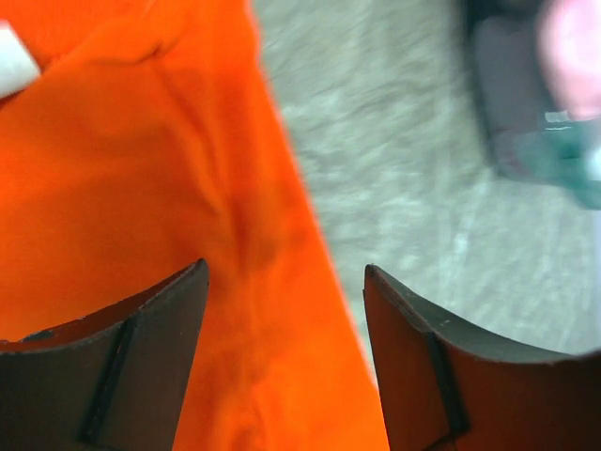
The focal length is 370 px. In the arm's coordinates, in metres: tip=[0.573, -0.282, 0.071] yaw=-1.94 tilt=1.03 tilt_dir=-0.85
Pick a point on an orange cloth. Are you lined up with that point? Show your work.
Orange cloth: pixel (146, 162)
Spot straight below the gripper: (232, 261)
Offset right in the image: about -0.041 m
Offset up in the image: about 0.046 m
Image right, in the arm's axes = (cos(yaw), sin(yaw)) = (cos(-1.94), sin(-1.94)) = (-0.361, -0.933)
Image up, in the arm's axes = (-sin(yaw), cos(yaw)) = (0.933, -0.361)
Move = offset right * image right + offset up * image up = -0.041 * (-0.361, -0.933) + 0.046 * (0.933, -0.361) = (0.058, 0.022) m
Target = tip + move = (0.573, -0.282) + (0.058, 0.022) = (0.631, -0.260) m
Distance to move = sqrt(0.058^2 + 0.022^2) = 0.062 m
Lined up (within 0.02 m)? 0.062 >= 0.02, so no
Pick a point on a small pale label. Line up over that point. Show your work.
Small pale label: pixel (20, 69)
Spot straight below the gripper: (232, 261)
Offset right in the image: about -0.086 m
Offset up in the image: about 0.074 m
Image right, in the arm's axes = (cos(yaw), sin(yaw)) = (cos(-1.94), sin(-1.94)) = (-0.361, -0.933)
Image up, in the arm's axes = (-sin(yaw), cos(yaw)) = (0.933, -0.361)
Move = offset right * image right + offset up * image up = -0.086 * (-0.361, -0.933) + 0.074 * (0.933, -0.361) = (0.100, 0.054) m
Target = tip + move = (0.573, -0.282) + (0.100, 0.054) = (0.673, -0.228) m
Distance to move = sqrt(0.100^2 + 0.054^2) = 0.114 m
Lined up before the move (within 0.02 m)? 0.114 >= 0.02, so no
